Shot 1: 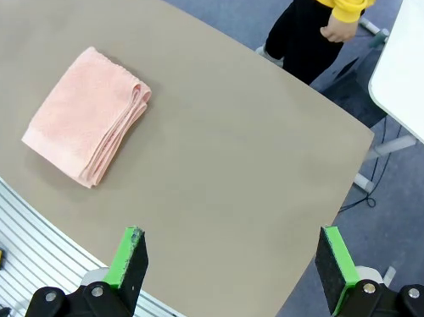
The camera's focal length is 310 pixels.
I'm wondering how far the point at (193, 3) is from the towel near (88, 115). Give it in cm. About 139.0 centimetres
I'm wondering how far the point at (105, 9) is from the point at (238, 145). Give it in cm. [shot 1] About 49.7 centimetres
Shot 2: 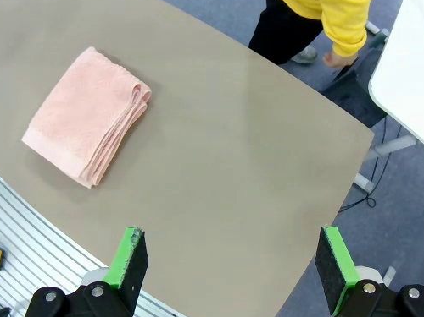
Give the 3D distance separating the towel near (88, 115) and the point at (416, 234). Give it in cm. About 186.4 centimetres
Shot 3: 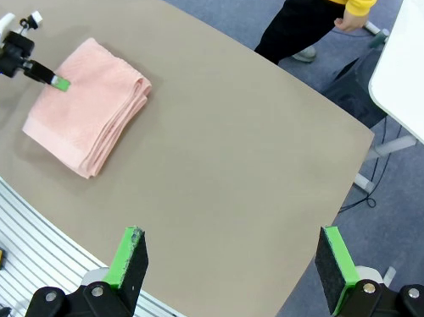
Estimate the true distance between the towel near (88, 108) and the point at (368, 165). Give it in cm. About 153.4 centimetres
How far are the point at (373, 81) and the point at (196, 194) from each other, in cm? About 55.0 centimetres
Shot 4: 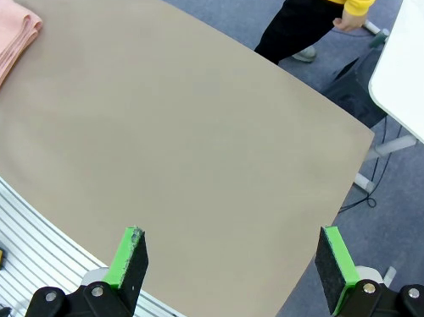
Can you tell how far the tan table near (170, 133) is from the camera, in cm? About 66.7 centimetres
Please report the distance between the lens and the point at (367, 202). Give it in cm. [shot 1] About 157.4 centimetres
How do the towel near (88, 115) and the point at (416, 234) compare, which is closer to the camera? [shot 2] The towel near (88, 115)
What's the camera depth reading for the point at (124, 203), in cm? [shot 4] About 63.9 centimetres
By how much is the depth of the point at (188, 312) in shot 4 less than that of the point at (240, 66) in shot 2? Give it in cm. 9.2 centimetres
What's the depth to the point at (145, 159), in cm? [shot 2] About 65.5 centimetres
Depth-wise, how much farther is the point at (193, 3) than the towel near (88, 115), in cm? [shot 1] About 109.3 centimetres
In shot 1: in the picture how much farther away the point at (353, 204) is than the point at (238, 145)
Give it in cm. About 89.7 centimetres
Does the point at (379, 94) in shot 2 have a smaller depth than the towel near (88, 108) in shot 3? Nope
